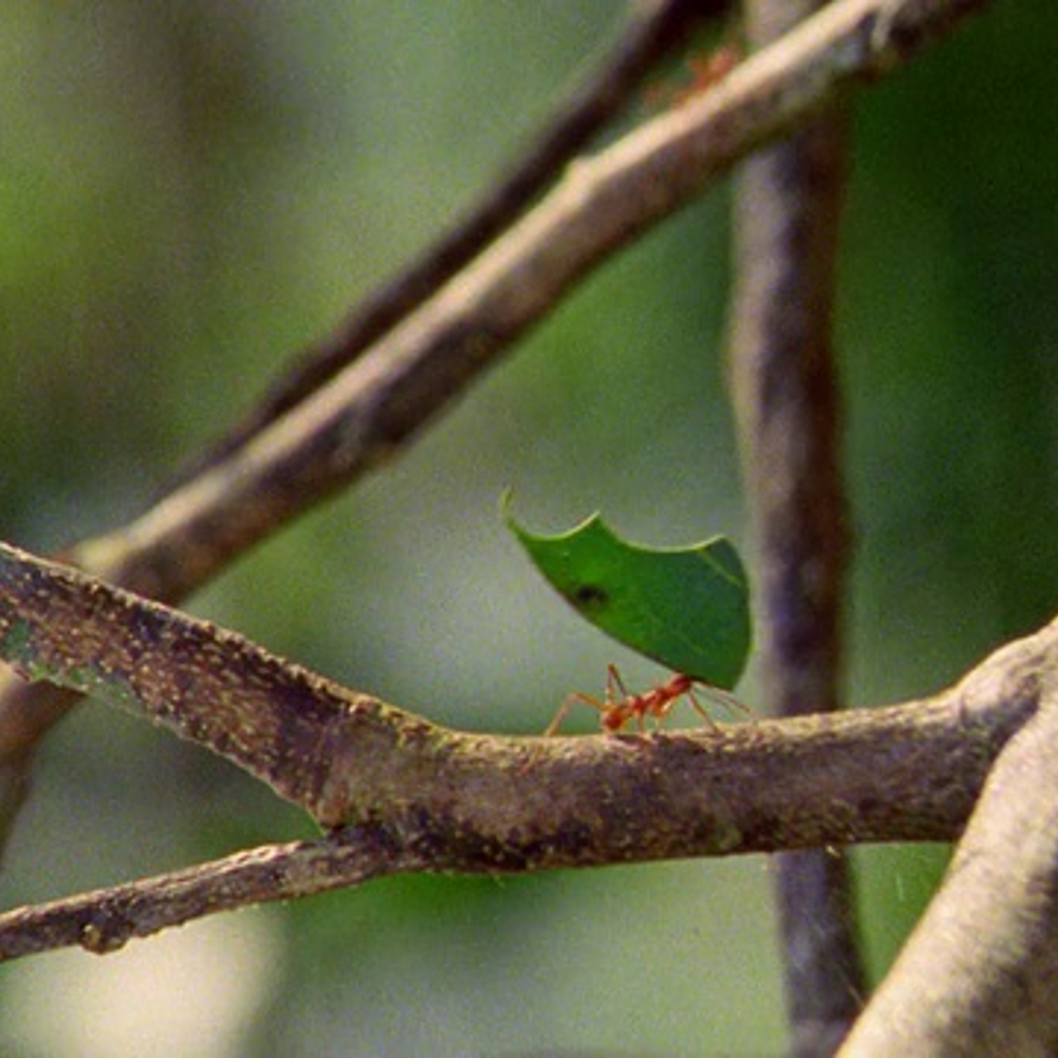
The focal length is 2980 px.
How far away does the point at (539, 771) sit from the point where this was shot in inches? Roughly is fine. Answer: 6 in
Compute the depth of the red ant located at (645, 700) in camera coordinates. Measure in inches. Roughly is fine. Answer: 7 in
distance from the point at (315, 865) to the cut leaf piece located at (653, 595) in inches? Roughly is fine. Answer: 1 in
camera to the cut leaf piece located at (653, 595) distance pls
Measure in inches. Roughly is fine. Answer: 7 in
Would you say the point at (345, 800) lies more than 10 in from where the camera is? Answer: No
please estimate depth for the point at (163, 695)
Measure in inches. Roughly is fine. Answer: 6 in
